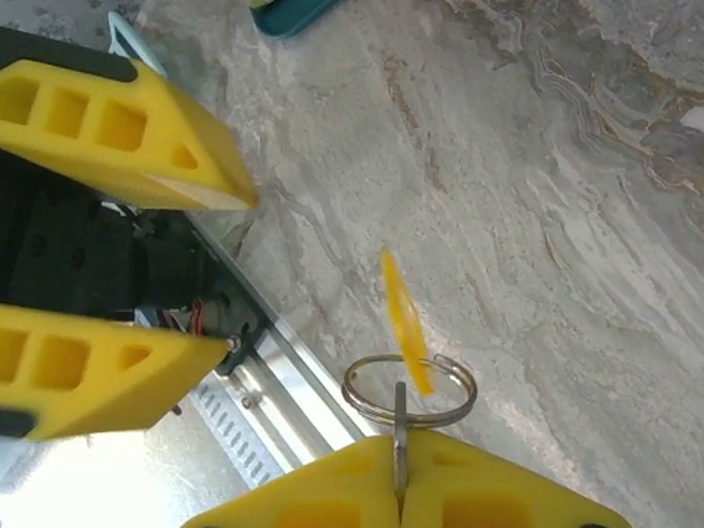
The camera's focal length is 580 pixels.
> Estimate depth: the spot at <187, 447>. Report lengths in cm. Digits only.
53.8
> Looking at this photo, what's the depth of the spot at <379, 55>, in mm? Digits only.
432
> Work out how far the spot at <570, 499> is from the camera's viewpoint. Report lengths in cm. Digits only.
6.7
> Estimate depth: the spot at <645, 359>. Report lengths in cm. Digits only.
31.8
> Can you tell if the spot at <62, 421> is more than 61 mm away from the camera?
yes
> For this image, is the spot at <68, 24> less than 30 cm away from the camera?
no
